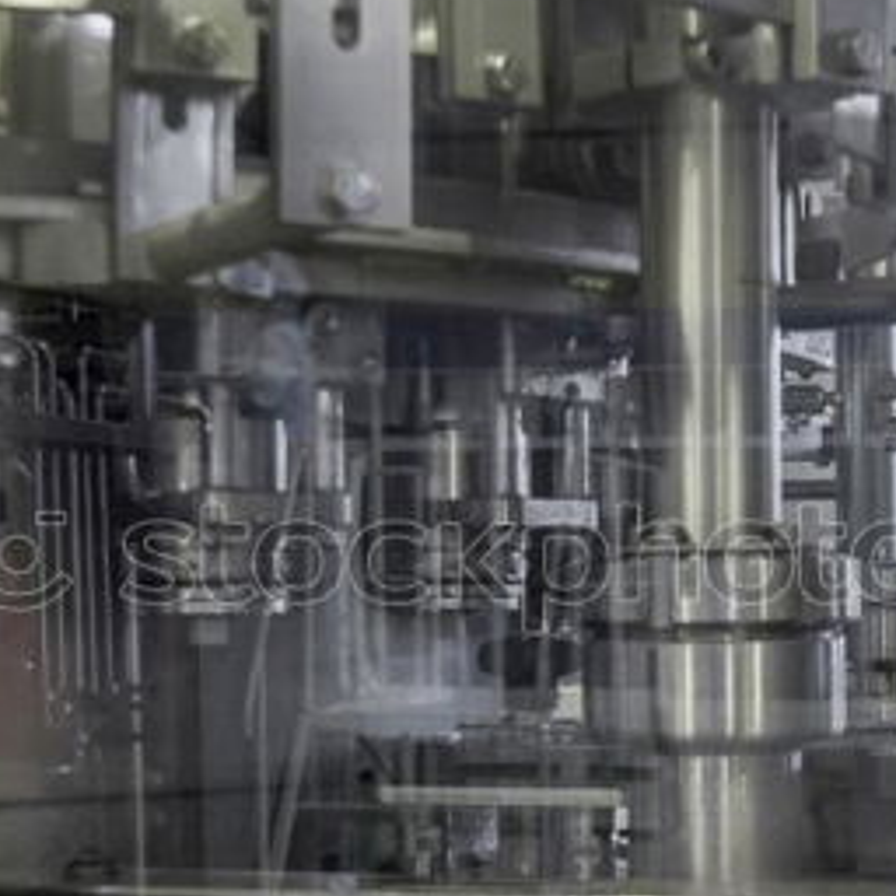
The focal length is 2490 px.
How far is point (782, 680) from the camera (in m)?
1.599
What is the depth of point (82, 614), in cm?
165.8
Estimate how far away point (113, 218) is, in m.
1.437
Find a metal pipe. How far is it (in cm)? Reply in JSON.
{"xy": [712, 313], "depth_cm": 160.9}
